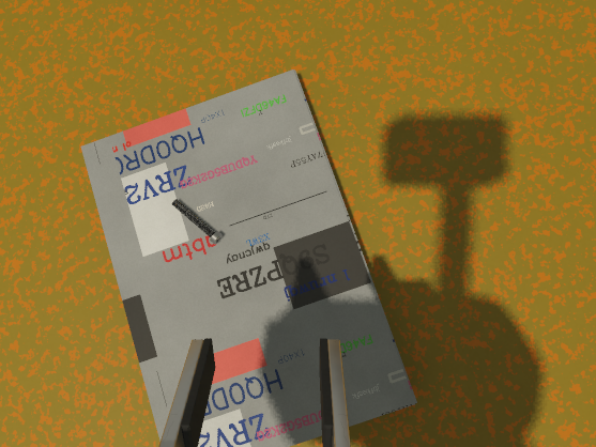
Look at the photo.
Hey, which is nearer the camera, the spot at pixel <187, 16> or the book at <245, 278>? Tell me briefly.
The book at <245, 278> is in front.

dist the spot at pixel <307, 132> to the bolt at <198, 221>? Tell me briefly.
Straight line: 72 mm.

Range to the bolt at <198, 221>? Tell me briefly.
It's roughly 229 mm from the lens.

